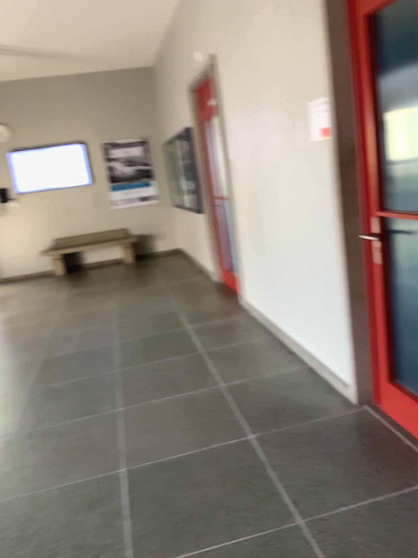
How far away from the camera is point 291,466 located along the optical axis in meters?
2.22

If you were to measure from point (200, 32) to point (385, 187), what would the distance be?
3182 millimetres

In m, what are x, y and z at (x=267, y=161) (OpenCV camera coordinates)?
(0.42, -0.84, 3.42)

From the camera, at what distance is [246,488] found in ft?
6.96

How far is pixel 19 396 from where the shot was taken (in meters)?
3.45

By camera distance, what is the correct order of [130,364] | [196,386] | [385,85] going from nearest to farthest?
[385,85]
[196,386]
[130,364]

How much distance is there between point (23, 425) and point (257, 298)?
2215mm

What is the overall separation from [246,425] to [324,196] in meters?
1.35

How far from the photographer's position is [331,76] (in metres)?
2.31

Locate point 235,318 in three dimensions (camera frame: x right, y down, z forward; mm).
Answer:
(243, 392, 4504)

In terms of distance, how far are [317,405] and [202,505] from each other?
983mm

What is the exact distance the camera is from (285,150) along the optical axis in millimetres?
3080

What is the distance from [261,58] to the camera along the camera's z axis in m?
3.20

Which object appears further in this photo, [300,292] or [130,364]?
[130,364]

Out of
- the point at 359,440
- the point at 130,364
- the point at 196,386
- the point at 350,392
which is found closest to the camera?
the point at 359,440

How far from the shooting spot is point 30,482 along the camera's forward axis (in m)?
2.42

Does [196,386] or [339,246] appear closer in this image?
[339,246]

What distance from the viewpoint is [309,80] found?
2559mm

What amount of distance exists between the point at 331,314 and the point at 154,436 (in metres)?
1.25

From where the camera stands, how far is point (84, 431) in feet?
9.23

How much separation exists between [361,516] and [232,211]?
321cm

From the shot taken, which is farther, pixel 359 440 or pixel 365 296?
pixel 365 296

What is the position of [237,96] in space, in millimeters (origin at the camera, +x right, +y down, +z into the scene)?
(223, -1472, 3816)
